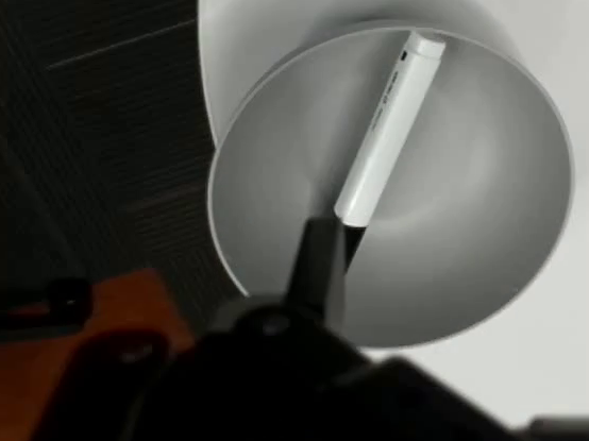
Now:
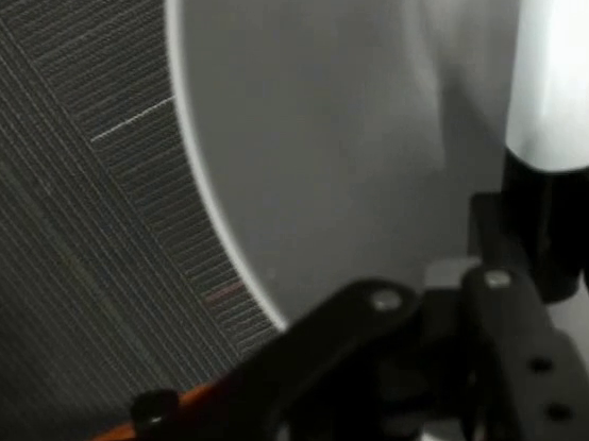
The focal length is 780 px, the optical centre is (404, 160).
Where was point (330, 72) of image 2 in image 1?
[251, 179]
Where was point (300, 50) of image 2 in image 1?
[241, 174]
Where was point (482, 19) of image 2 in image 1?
[320, 152]
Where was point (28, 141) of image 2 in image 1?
out of view
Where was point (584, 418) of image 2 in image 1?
on the gripper
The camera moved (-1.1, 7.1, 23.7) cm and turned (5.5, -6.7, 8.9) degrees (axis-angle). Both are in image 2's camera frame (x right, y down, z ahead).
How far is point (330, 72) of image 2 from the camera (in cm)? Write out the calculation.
Match in image 1: (251, 179)
Lens distortion: small
With the camera's turn undone = (251, 179) rotated by (-5.5, 6.7, -8.9) degrees = (353, 270)
Parallax in y = 270 - 72 = 198 px
Pixels from centre = 270 - 160 = 110 px
Depth = (focal length * move down - pixels from centre * move ahead) / parallax = (780 * 7.1 - 110 * 23.7) / 198 = (5538 - 2607) / 198 = 2931 / 198 = 14.8 cm
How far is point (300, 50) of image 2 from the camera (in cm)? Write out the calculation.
Match in image 1: (241, 174)
Lens distortion: small
With the camera's turn undone = (241, 174) rotated by (-5.5, 6.7, -8.9) degrees = (343, 266)
Parallax in y = 266 - 50 = 216 px
Pixels from centre = 266 - 160 = 106 px
Depth = (focal length * move down - pixels from centre * move ahead) / parallax = (780 * 7.1 - 106 * 23.7) / 216 = (5538 - 2512.2) / 216 = 3025.8 / 216 = 14.0 cm
